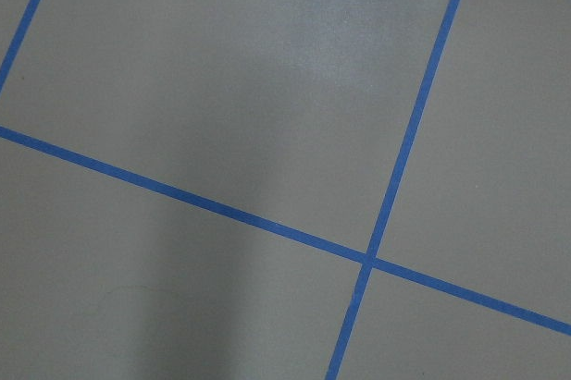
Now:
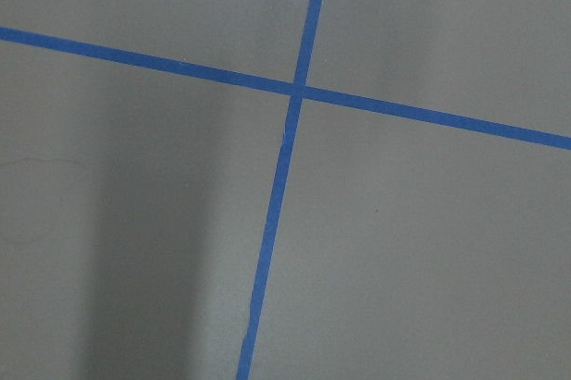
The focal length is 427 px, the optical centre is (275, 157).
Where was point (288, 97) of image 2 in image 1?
[360, 265]
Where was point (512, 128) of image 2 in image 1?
[544, 316]
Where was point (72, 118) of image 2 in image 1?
[180, 257]
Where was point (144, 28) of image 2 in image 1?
[251, 191]
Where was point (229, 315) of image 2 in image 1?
out of view
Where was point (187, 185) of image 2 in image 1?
[265, 327]
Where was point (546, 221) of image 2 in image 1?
out of view
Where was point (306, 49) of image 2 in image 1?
[380, 226]
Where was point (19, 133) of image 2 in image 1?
[135, 263]
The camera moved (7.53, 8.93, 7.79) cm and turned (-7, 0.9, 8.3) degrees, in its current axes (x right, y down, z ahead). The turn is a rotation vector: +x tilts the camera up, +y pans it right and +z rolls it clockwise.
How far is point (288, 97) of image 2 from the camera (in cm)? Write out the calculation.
Same point in image 1: (360, 265)
Lens distortion: small
Corrected for the turn = (360, 265) rotated by (7, -0.9, -8.3) degrees = (362, 198)
Shift in y = 198 - 97 = 101 px
Pixels from centre = 198 - 157 = 41 px
Depth = (focal length * move down - pixels from centre * move ahead) / shift = (427 * 8.93 - 41 * 7.79) / 101 = (3813.11 - 319.39) / 101 = 3493.72 / 101 = 34.6 cm
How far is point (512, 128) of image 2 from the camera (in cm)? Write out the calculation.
Same point in image 1: (544, 316)
Lens distortion: small
Corrected for the turn = (544, 316) rotated by (7, -0.9, -8.3) degrees = (542, 220)
Shift in y = 220 - 128 = 92 px
Pixels from centre = 220 - 157 = 63 px
Depth = (focal length * move down - pixels from centre * move ahead) / shift = (427 * 8.93 - 63 * 7.79) / 92 = (3813.11 - 490.77) / 92 = 3322.34 / 92 = 36.1 cm
